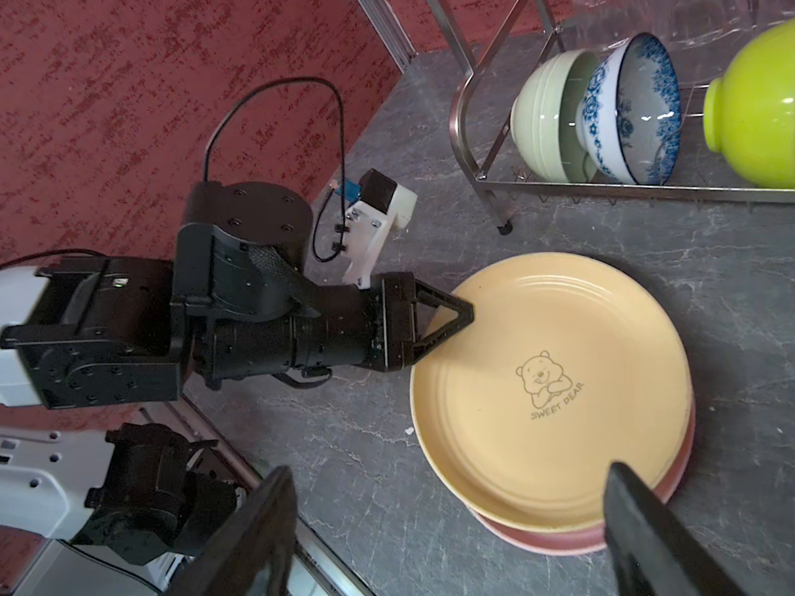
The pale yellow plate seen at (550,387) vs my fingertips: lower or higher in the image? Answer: higher
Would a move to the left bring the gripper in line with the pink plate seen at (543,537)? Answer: no
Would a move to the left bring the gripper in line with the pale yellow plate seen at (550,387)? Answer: no
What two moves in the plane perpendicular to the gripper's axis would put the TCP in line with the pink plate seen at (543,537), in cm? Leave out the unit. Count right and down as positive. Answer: 6.9, 21.0
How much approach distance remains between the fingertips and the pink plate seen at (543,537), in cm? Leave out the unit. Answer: 11.7
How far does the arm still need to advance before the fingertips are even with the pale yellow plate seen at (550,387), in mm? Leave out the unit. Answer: 202
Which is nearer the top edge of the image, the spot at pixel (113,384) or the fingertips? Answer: the spot at pixel (113,384)
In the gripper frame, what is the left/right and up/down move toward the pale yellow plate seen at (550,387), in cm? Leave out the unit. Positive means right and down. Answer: 8.8, 16.8
